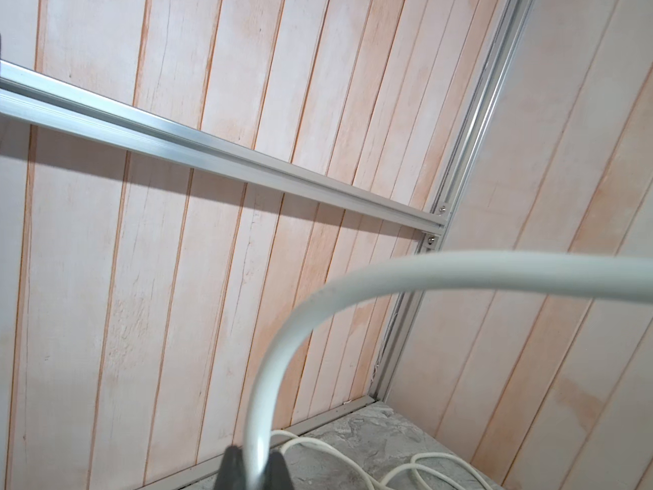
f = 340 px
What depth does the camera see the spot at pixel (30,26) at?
21.3 cm

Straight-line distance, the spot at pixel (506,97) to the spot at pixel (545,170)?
14.8 cm

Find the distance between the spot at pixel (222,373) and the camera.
43.7 cm

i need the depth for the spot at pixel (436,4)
58.2 cm

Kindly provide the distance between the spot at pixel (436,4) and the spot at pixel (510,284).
62.5 cm

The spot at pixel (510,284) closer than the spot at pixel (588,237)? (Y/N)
Y

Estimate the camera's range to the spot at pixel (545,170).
69.2 cm

